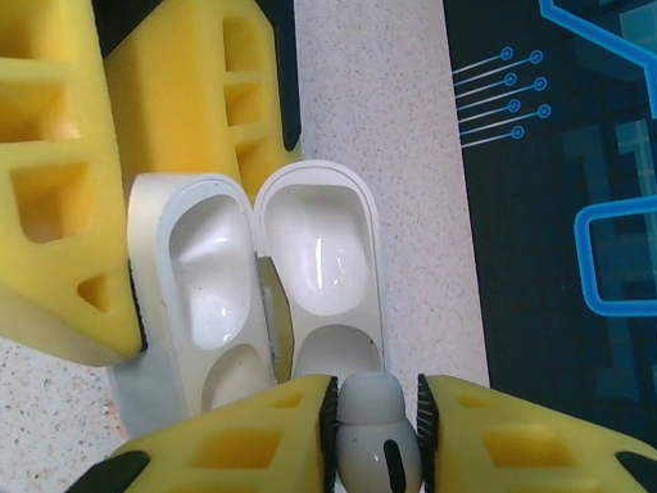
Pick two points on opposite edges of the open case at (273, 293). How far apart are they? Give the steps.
Physical span ≈ 4.0 cm
Edges: (140, 305), (379, 285)
Span in pixels = sqrt((379 - 140)^2 + (305 - 285)^2) = 240 px
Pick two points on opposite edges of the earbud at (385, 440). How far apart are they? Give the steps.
Physical span ≈ 1.4 cm
Edges: (336, 446), (416, 437)
Span in pixels = sqrt((416 - 336)^2 + (446 - 437)^2) = 81 px
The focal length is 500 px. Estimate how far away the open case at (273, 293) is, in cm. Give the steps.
Depth = focal length * physical span / span in pixels = 500 * 4.0 / 240 = 8.3 cm
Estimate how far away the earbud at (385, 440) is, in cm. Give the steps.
Depth = focal length * physical span / span in pixels = 500 * 1.4 / 81 = 8.6 cm
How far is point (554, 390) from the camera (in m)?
0.628
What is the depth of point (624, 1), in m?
0.582
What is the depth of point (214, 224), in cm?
8.4
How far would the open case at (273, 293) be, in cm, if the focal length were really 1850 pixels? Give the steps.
Depth = focal length * physical span / span in pixels = 1850 * 4.0 / 240 = 30.8 cm
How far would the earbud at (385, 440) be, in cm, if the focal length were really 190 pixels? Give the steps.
Depth = focal length * physical span / span in pixels = 190 * 1.4 / 81 = 3.3 cm
